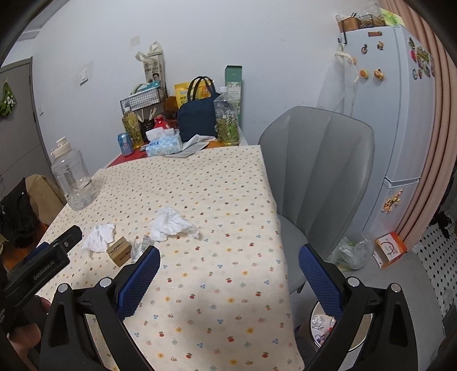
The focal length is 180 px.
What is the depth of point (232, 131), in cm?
63.6
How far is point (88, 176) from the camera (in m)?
0.42
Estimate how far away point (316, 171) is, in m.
0.56
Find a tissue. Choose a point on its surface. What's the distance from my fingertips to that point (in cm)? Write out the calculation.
Where the fingertips would meet: at (229, 244), depth ≈ 12.9 cm
Tissue: at (168, 222), depth ≈ 29.4 cm
Ahead = object depth - fingertip depth = 29.4 - 12.9 = 16.5 cm
Right of the fingertips ≈ -10.5 cm
Down from the fingertips ≈ 1.0 cm
Straight-line distance = √(ahead² + right² + down²) = √(16.5² + (-10.5)² + 1.0²) = 19.6 cm
